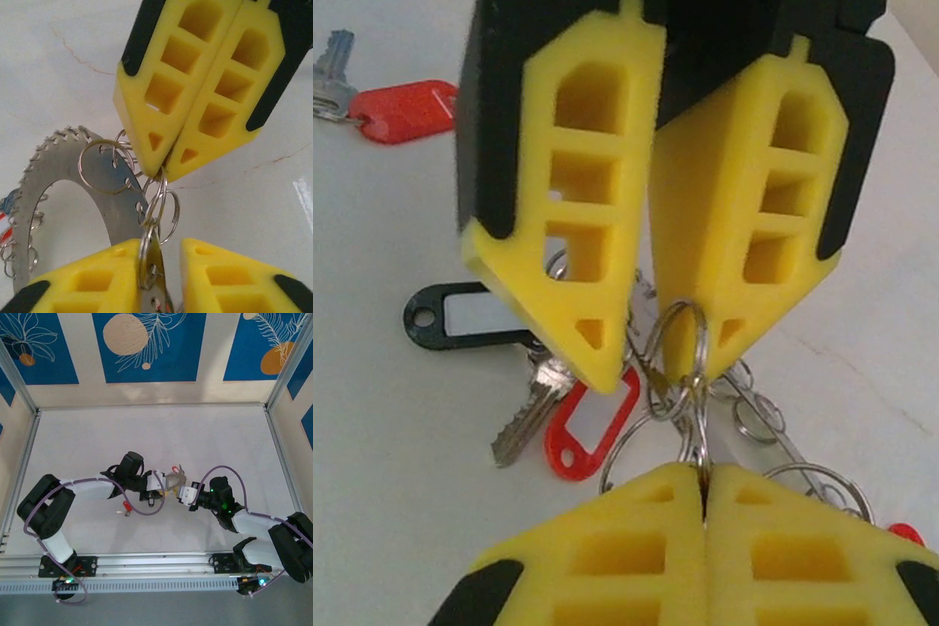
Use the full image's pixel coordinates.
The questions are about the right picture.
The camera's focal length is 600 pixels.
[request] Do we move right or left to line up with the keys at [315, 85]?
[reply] left
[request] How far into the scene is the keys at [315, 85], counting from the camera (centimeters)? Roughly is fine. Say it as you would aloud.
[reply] twenty-one centimetres
